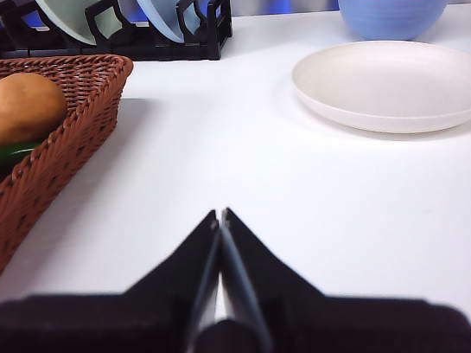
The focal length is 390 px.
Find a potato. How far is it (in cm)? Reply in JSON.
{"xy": [22, 105], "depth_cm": 33.7}
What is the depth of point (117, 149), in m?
0.392
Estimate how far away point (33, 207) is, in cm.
29.2
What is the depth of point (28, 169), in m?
0.254
